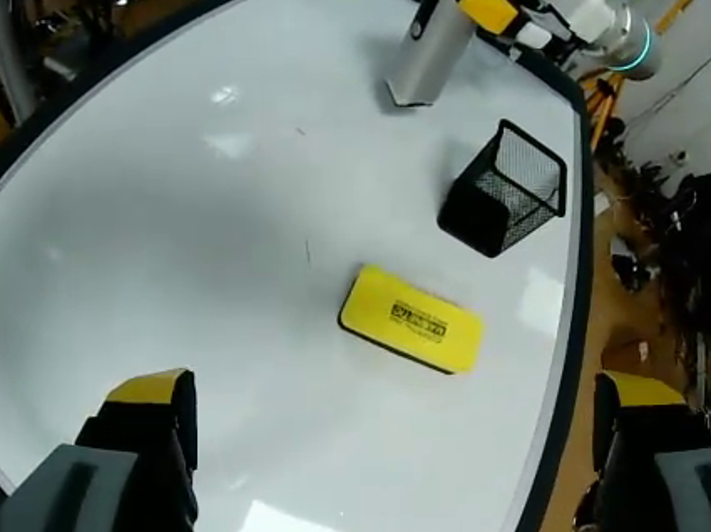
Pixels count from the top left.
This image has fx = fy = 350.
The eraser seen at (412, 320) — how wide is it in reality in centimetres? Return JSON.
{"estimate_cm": 5.2}
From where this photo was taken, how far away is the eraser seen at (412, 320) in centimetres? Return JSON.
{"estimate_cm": 25.5}
